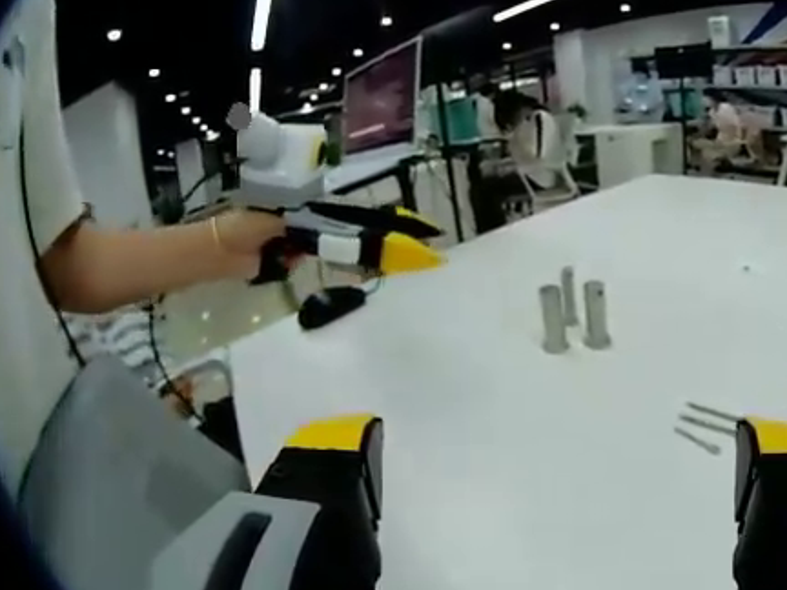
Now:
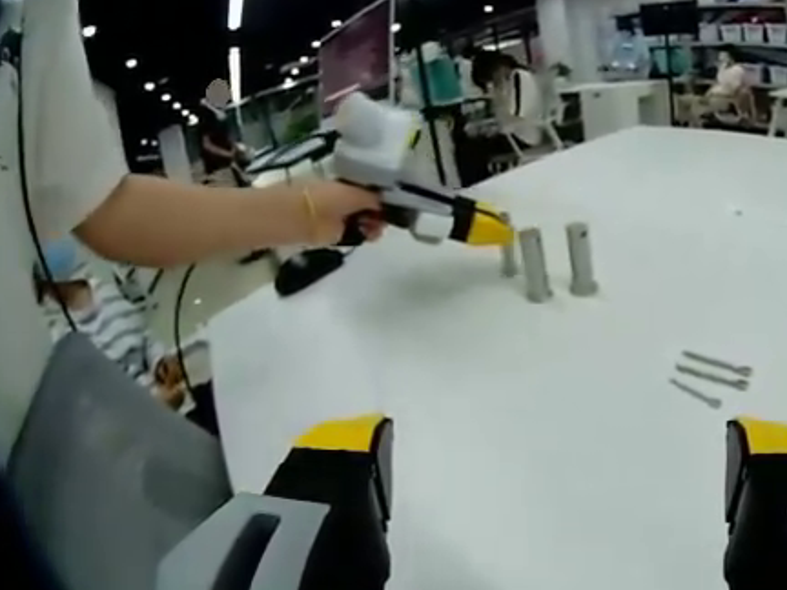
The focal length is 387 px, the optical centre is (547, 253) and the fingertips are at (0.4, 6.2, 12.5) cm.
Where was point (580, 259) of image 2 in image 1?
[595, 315]
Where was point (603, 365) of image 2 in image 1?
[613, 413]
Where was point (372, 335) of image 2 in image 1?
[394, 375]
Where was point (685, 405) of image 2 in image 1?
[687, 453]
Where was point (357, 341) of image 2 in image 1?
[380, 379]
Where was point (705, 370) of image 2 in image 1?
[708, 420]
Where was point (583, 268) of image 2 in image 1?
[598, 323]
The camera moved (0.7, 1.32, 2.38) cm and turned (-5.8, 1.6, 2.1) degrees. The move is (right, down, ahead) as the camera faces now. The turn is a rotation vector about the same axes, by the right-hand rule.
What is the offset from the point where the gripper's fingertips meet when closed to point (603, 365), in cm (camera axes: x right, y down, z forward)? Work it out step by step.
Match in image 1: (613, 413)
Lens distortion: small
Corrected for the turn = (613, 413) rotated by (5.8, -1.6, -2.1) degrees = (605, 366)
Parallax in x = 605 - 603 = 2 px, too small to triangulate
Depth: about 26.1 cm
Right of the camera: about 4.0 cm
Down from the camera: about 7.8 cm
From the fingertips = (right, down, depth) - fingertips = (4.0, 7.8, 26.1) - (0.4, 6.2, 12.5) = (3.6, 1.6, 13.6) cm
Between the fingers? no
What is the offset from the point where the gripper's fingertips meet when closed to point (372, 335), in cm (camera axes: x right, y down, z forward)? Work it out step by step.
Match in image 1: (394, 375)
Lens distortion: too large to triangulate
Depth: about 32.5 cm
Right of the camera: about -16.1 cm
Down from the camera: about 7.6 cm
From the fingertips = (right, down, depth) - fingertips = (-16.1, 7.6, 32.5) - (0.4, 6.2, 12.5) = (-16.5, 1.4, 20.0) cm
Between the fingers? no
